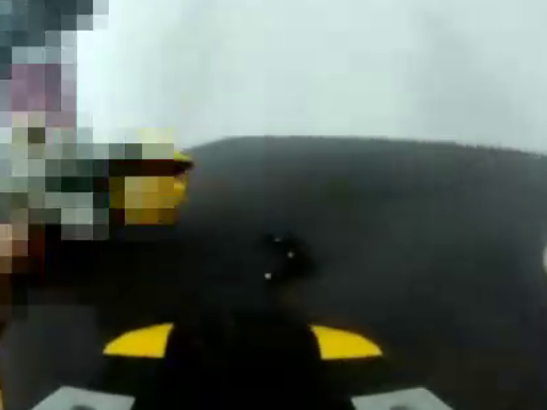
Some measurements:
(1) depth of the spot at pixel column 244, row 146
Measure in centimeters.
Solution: It's roughly 66.8 cm from the lens.
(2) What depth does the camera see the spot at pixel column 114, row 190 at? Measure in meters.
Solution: Depth: 0.182 m.
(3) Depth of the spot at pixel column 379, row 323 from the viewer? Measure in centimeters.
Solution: About 13.6 cm from the camera.
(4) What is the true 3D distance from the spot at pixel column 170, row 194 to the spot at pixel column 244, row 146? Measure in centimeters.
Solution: Around 49.8 cm, point to point.
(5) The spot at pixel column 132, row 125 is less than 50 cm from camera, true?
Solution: No
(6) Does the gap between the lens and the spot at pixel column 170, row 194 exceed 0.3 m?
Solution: No
